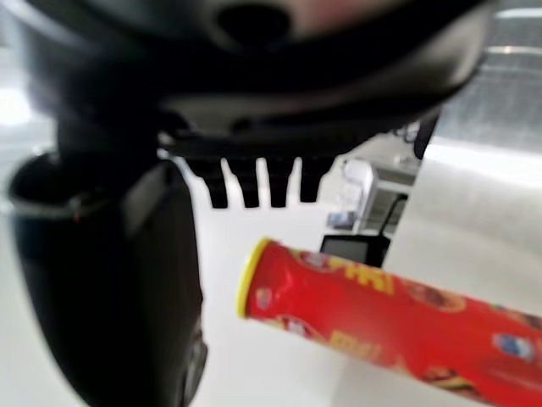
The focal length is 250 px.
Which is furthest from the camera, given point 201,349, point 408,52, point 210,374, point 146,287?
point 210,374

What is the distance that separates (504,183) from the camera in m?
0.259

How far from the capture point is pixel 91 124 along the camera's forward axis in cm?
6.2

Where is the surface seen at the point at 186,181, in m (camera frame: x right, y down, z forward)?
(-0.029, -0.011, 0.090)

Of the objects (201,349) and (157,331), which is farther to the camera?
(201,349)

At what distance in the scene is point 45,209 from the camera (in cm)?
6.2

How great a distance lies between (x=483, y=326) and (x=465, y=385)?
3.6 centimetres

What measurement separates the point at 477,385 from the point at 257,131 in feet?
0.623

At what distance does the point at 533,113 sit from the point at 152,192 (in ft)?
1.125

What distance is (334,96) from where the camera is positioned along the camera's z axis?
6.2 cm

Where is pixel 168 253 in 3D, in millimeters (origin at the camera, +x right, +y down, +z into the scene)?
(-34, 14, 87)

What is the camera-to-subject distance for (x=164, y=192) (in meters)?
0.080

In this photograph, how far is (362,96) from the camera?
61 millimetres

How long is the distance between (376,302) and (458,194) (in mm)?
235

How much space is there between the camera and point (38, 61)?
0.174ft

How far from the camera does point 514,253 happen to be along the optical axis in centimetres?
23.7

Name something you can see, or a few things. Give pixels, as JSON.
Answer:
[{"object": "red can", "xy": [398, 318]}]
